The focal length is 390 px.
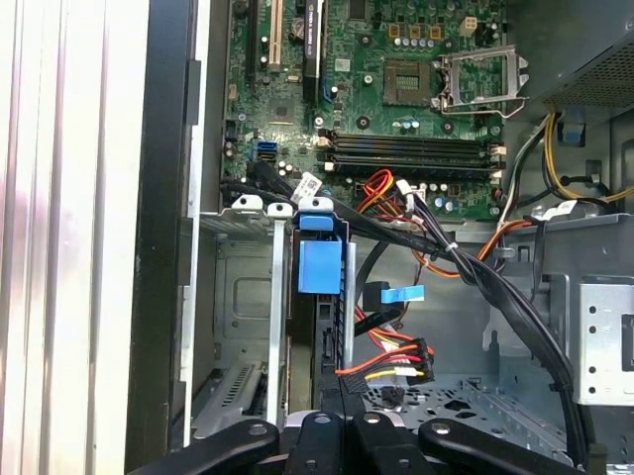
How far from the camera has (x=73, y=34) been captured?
0.356m

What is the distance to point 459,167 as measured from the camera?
33.4cm

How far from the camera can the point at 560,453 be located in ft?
0.754

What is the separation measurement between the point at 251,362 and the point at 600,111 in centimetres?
37.0

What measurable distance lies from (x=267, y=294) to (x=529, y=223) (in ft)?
0.735

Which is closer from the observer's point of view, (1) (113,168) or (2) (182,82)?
(2) (182,82)

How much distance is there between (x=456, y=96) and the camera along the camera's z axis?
340 mm

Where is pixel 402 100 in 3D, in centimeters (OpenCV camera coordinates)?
(7.7, -12.4, 34.4)

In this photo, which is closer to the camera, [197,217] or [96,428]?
[197,217]

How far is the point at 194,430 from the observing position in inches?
7.97

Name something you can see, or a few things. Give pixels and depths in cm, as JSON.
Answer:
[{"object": "disk", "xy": [328, 340], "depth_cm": 20.0}, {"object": "motherboard", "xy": [417, 100], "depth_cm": 34.5}]

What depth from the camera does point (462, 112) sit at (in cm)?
34.5

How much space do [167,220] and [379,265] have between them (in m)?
0.220

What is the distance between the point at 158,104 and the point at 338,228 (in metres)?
0.105

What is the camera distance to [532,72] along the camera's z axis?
0.315m

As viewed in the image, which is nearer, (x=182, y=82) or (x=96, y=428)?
(x=182, y=82)

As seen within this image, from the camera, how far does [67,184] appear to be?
35.1cm

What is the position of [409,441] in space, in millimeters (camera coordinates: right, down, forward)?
(25, 52, 102)
